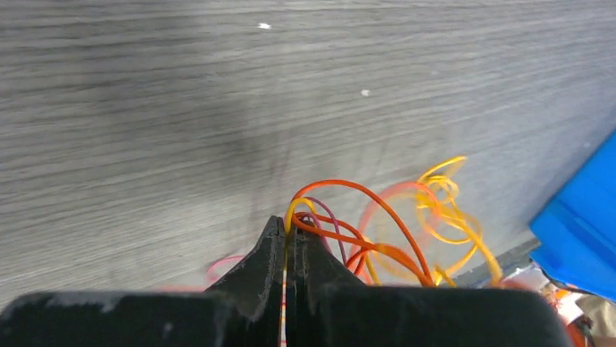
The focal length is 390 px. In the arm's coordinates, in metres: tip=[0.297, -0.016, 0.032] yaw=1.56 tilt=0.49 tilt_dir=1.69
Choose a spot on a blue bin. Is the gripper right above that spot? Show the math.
Blue bin: pixel (604, 226)
Spot straight below the gripper: (265, 185)
Offset right in the image ≈ 0.336 m
Offset up in the image ≈ -0.186 m
Image right, in the arm's axes = (cos(yaw), sin(yaw)) = (cos(1.56), sin(1.56)) = (0.011, 1.000)
Image up, in the arm's axes = (-sin(yaw), cos(yaw)) = (-1.000, 0.011)
Move = offset right × image right + offset up × image up = 0.336 × (0.011, 1.000) + (-0.186) × (-1.000, 0.011) = (0.190, 0.334) m
New position = tip + move = (0.297, -0.016) + (0.190, 0.334) = (0.487, 0.318) m
Length of the move = √(0.190² + 0.334²) = 0.384 m
Lined up (within 0.02 m)? 0.384 ≥ 0.02, so no
